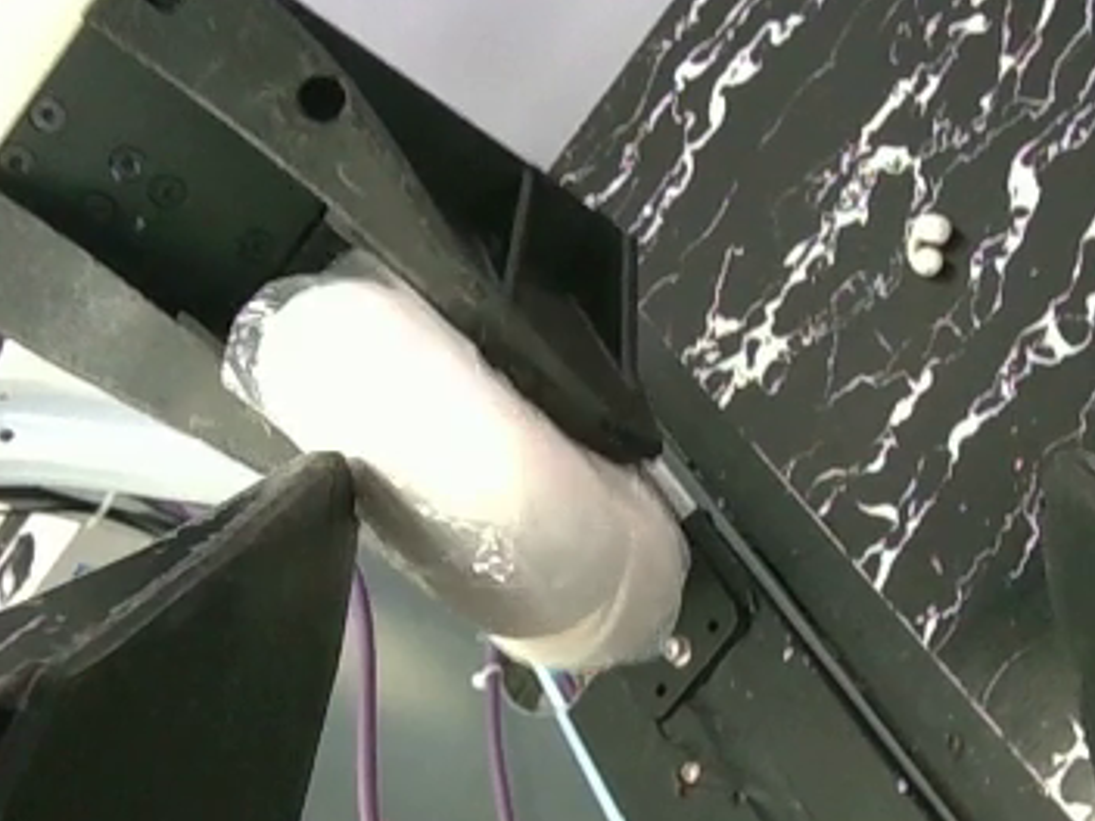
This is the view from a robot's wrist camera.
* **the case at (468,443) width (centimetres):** 2.5
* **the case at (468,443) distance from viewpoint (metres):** 0.153
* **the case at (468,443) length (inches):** 2.9
